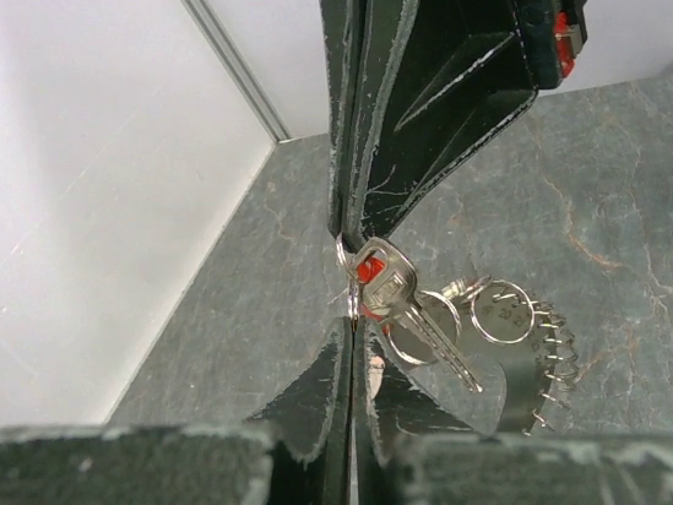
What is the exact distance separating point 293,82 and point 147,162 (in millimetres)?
321

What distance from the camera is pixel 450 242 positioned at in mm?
687

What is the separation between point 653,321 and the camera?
1.619 feet

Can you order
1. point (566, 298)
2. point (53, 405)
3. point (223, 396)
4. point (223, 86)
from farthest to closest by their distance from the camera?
point (223, 86) > point (53, 405) > point (223, 396) > point (566, 298)

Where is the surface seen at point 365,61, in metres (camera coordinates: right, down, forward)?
(0.008, -0.053, 0.149)

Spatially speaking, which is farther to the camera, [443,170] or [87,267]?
[87,267]

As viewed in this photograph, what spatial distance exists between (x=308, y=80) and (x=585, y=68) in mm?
480

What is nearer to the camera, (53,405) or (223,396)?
(223,396)

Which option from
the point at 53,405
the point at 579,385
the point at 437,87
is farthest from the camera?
the point at 53,405

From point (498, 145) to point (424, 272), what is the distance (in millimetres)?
245

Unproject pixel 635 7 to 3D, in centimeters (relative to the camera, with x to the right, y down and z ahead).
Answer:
(40.7, -33.3, 70.2)

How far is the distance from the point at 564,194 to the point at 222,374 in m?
0.503

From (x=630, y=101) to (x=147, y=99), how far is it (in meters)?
0.730

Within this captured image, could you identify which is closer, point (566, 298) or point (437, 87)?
point (437, 87)

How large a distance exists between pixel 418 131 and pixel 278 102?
953mm

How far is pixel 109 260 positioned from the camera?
810 millimetres

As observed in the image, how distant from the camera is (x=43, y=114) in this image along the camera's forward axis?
29.10 inches

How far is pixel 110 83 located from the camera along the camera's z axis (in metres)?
0.823

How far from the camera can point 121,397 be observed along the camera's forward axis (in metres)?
0.777

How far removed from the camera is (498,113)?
0.173m

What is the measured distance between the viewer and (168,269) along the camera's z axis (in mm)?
893

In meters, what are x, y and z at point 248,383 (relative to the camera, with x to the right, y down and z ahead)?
(-0.112, 0.168, 0.682)

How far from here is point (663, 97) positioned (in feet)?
2.252
